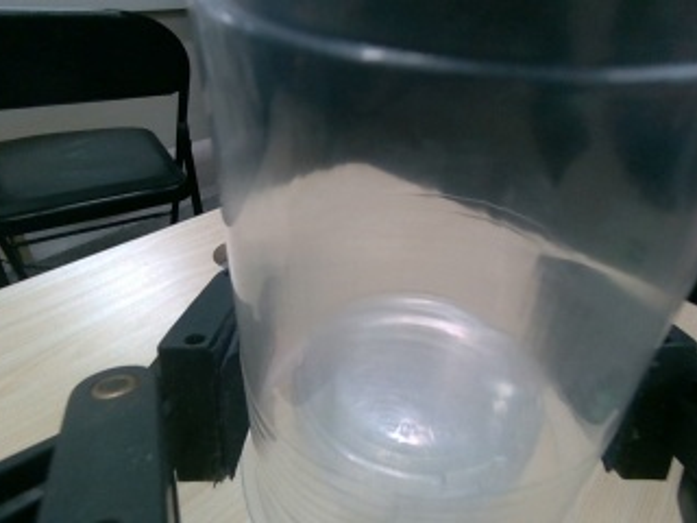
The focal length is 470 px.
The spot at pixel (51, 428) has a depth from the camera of 28 centimetres.
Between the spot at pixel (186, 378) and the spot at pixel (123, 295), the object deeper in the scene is the spot at pixel (123, 295).
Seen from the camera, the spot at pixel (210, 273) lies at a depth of 41 centimetres.
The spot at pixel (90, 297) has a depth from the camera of 38 centimetres.
